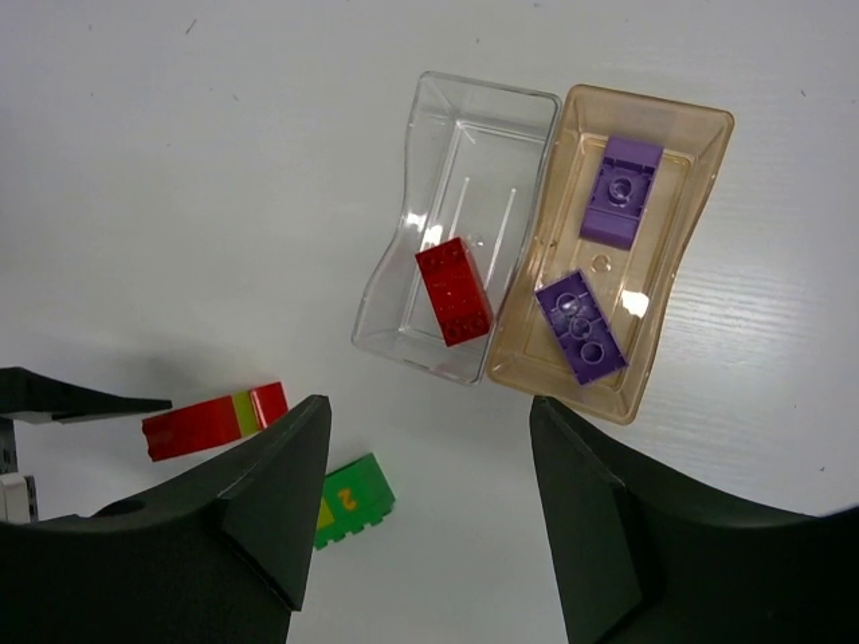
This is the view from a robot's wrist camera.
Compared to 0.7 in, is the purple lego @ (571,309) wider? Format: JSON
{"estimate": true}
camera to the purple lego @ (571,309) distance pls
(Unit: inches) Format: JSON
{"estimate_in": 12.3}
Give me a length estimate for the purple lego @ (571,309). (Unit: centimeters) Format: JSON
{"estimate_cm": 6.1}
